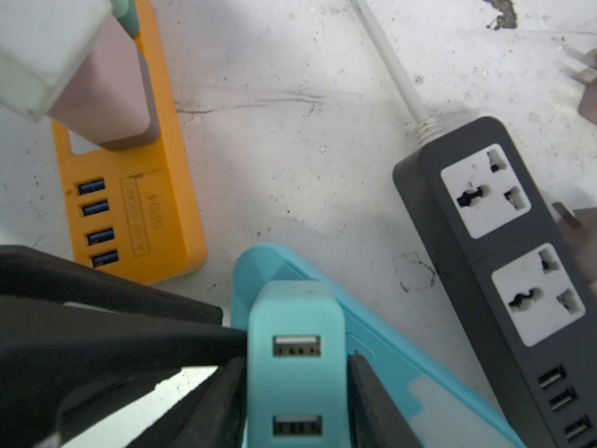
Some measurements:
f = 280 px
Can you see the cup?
no
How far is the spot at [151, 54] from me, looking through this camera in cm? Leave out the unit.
14.0
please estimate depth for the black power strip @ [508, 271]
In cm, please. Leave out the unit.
13.4
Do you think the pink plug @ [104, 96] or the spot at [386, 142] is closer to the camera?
pink plug @ [104, 96]
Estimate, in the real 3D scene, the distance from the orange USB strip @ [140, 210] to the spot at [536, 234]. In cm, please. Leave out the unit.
18.3
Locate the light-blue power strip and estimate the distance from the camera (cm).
[398, 384], 11.6 cm
